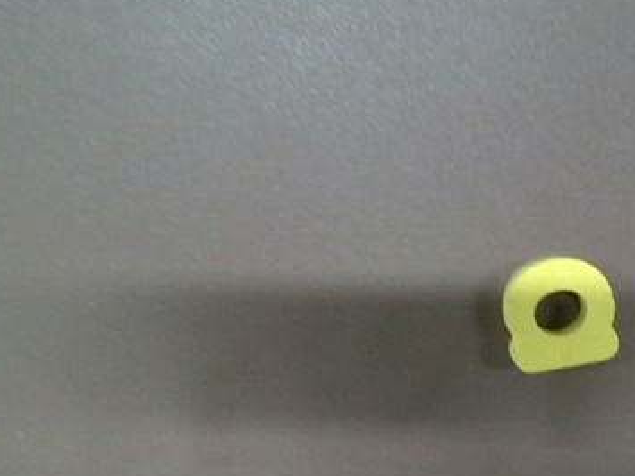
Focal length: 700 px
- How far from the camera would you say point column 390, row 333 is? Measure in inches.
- 6.2 in
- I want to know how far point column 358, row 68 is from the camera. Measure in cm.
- 15.4 cm
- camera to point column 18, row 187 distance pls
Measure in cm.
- 16.3 cm
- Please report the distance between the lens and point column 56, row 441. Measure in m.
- 0.168 m
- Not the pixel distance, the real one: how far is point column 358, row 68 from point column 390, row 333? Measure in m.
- 0.059 m
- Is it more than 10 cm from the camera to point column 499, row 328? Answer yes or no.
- yes
